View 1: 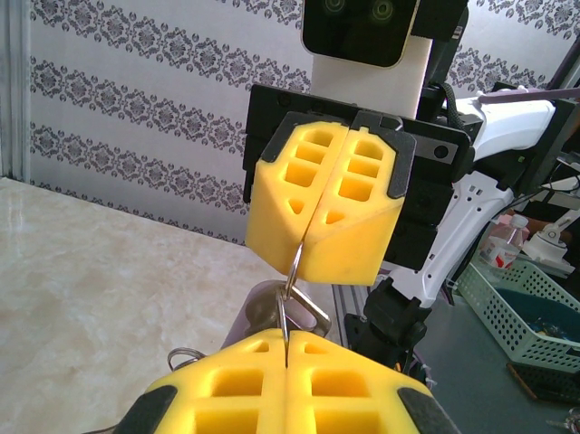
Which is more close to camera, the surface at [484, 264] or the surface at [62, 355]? the surface at [62, 355]
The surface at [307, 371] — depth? 7.1 cm
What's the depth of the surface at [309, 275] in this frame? 10.5 cm
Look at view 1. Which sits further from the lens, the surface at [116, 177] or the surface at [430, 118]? the surface at [116, 177]
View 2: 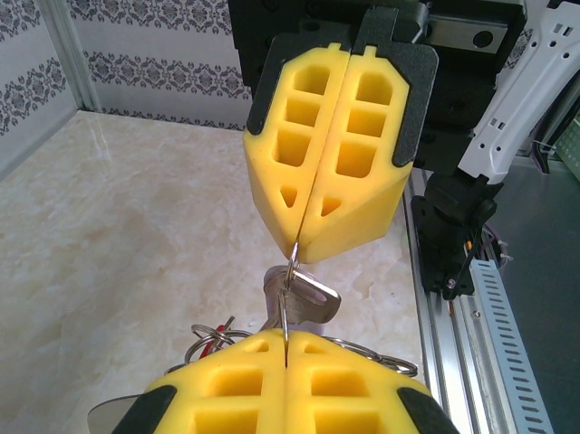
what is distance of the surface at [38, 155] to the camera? 67.2 cm
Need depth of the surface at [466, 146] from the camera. 14.8 cm
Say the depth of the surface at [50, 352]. 41.4 cm
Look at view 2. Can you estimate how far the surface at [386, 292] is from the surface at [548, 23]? 35.8 cm
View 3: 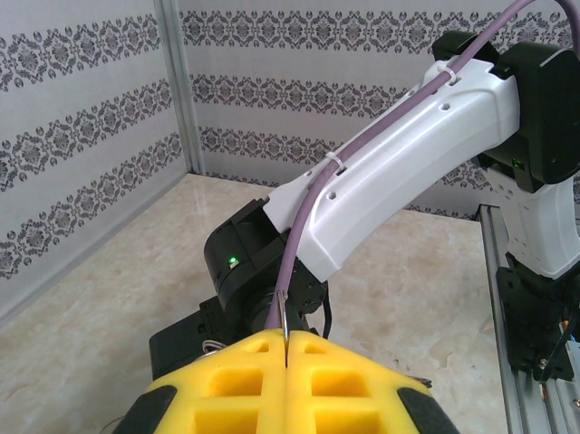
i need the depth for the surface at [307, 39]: 72.5 cm
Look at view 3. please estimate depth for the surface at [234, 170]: 98.0 cm
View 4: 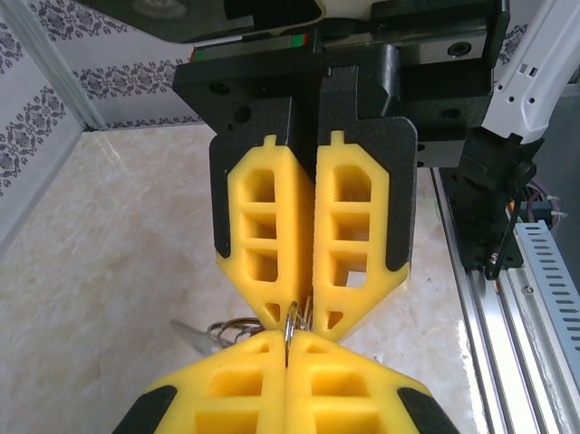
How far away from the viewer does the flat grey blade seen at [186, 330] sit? 46.0 cm
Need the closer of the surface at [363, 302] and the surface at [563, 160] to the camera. the surface at [363, 302]
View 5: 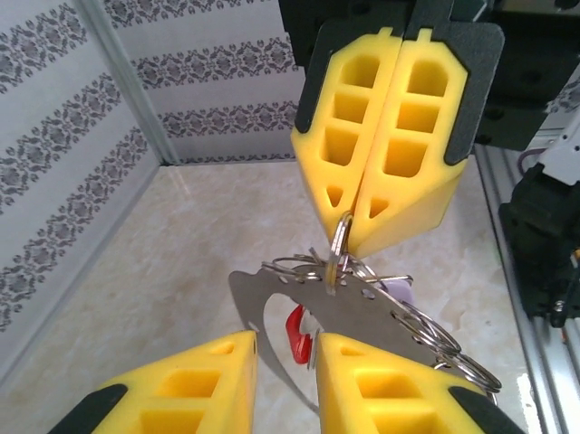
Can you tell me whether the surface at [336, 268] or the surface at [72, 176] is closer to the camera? the surface at [336, 268]
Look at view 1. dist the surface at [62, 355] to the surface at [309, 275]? 45.0 cm
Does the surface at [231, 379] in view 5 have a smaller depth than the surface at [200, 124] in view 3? yes
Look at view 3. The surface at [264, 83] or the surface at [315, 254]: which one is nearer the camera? the surface at [315, 254]
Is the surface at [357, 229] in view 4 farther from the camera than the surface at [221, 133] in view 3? no
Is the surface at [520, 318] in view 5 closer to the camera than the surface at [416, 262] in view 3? yes
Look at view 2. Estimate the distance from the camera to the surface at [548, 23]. 36.7 cm
